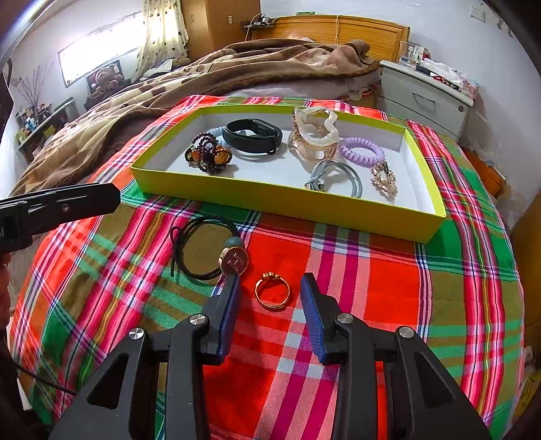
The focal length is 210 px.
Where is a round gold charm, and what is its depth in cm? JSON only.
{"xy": [233, 260], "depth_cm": 13.0}
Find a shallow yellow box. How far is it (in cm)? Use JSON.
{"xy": [267, 183], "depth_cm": 13.5}
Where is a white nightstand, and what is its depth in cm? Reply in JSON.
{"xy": [410, 95], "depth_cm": 54.5}
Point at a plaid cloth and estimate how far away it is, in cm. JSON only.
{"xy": [98, 280], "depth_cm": 13.0}
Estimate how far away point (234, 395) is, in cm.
8.5
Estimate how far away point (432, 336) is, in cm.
9.2
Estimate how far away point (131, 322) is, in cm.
11.1
